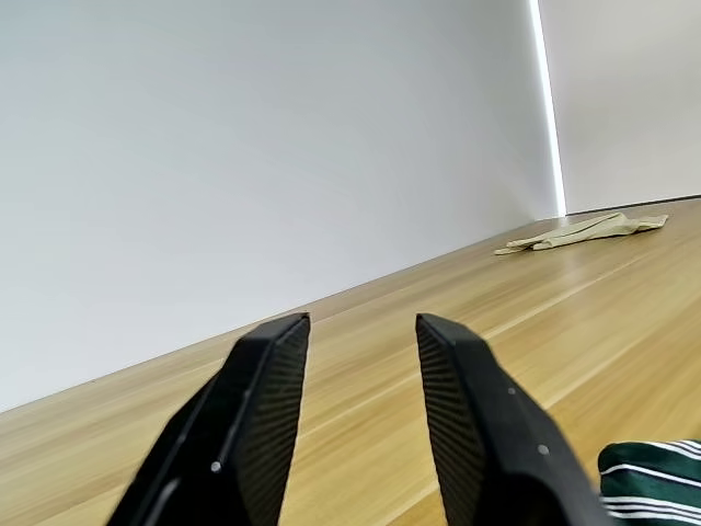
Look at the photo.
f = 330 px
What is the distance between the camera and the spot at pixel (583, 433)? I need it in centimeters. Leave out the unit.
20.2

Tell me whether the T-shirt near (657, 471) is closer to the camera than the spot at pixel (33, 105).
yes

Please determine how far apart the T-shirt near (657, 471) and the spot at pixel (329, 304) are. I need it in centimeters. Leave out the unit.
56.2

